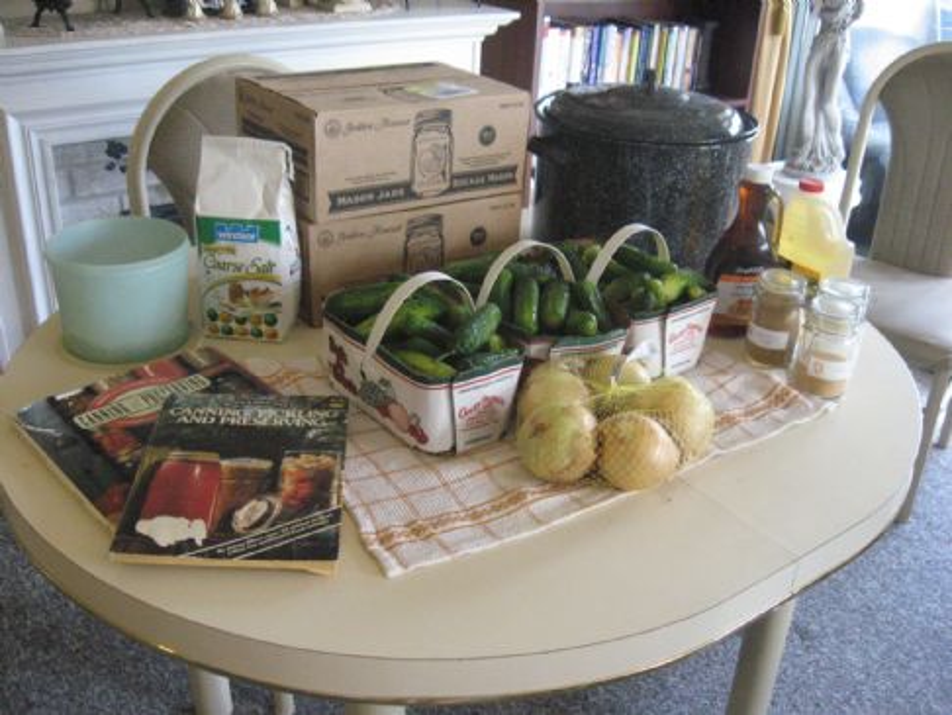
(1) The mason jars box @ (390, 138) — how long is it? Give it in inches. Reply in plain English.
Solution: The real-world length of the mason jars box @ (390, 138) comes to approximately 16.1 in.
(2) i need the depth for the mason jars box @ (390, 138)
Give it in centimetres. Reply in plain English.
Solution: Relative to the camera, the mason jars box @ (390, 138) sits at a depth of 204.1 cm.
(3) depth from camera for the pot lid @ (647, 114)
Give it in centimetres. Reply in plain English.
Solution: From the lens, the pot lid @ (647, 114) is about 216.0 cm away.
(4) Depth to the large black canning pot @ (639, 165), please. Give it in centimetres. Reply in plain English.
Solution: The large black canning pot @ (639, 165) has a depth from the camera of 211.1 cm.
